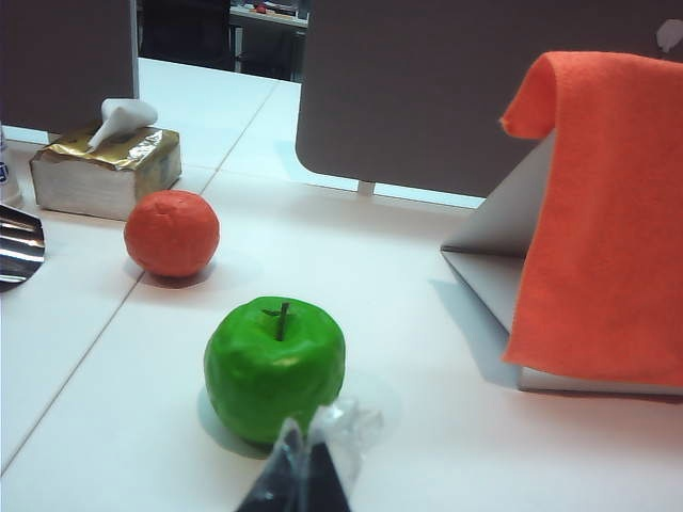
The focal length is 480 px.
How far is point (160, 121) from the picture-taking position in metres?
0.793

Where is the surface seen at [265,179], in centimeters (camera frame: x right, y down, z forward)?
(-11.4, -10.4, 64.6)

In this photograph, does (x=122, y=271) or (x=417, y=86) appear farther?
(x=417, y=86)

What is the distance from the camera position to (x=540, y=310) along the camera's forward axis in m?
0.330

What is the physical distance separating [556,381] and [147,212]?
13.02 inches

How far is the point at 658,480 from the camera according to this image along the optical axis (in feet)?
0.989

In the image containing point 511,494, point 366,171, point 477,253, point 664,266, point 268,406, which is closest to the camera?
point 268,406

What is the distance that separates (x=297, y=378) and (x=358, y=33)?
441 millimetres

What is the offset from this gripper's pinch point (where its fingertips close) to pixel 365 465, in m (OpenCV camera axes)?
(0.018, 0.082, 0.184)

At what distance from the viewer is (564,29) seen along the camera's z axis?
55.3 cm

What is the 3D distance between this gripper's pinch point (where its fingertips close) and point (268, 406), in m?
0.160

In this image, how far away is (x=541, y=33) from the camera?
55.5cm

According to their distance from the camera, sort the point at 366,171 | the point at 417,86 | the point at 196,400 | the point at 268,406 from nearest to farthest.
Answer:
the point at 268,406 → the point at 196,400 → the point at 417,86 → the point at 366,171

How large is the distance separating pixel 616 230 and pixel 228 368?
0.261m

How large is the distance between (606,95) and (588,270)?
112mm

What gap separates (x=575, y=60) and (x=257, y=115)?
72.3 cm

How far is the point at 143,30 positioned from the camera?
103.73 inches

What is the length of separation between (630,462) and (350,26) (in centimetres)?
49.3

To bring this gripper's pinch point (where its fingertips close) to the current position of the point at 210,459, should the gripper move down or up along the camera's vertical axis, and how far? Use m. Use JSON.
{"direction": "down", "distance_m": 0.072}

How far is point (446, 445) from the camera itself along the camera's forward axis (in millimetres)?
301

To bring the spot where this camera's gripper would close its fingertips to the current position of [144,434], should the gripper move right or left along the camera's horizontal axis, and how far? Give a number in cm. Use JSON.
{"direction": "left", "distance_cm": 10.6}

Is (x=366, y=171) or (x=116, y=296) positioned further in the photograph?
(x=366, y=171)

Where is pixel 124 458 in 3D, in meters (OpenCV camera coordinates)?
(-0.120, 0.107, 0.258)

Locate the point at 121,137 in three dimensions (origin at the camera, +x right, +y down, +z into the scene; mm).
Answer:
(-241, -126, 511)

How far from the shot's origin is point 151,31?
2.644 meters

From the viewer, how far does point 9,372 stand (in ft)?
0.971

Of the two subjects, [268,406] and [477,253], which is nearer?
[268,406]
